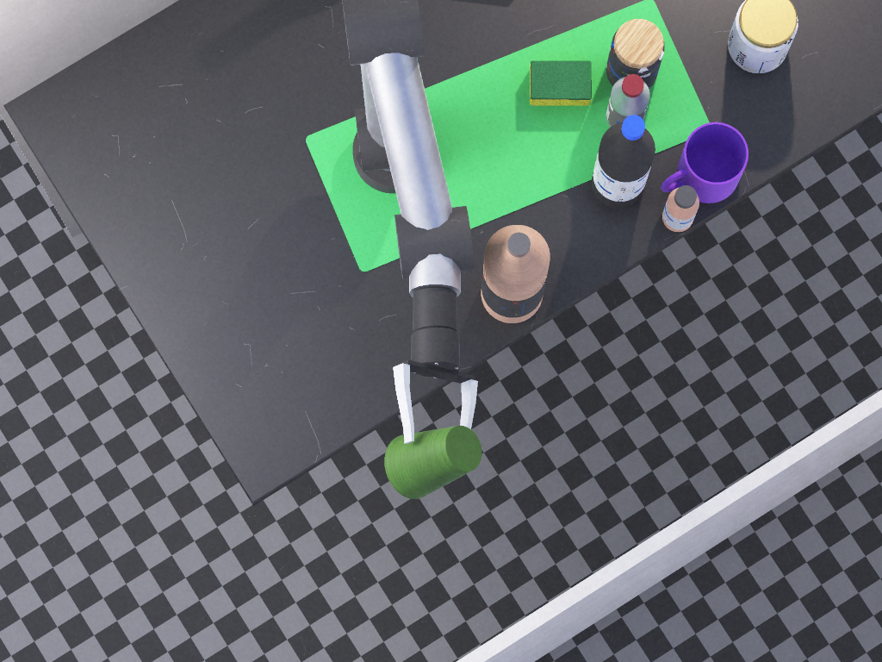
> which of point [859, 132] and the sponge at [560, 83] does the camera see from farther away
Point [859, 132].
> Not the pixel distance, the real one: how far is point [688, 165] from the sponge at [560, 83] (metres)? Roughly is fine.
About 0.2 m.
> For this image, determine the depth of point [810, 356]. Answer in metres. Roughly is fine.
About 4.6 m.
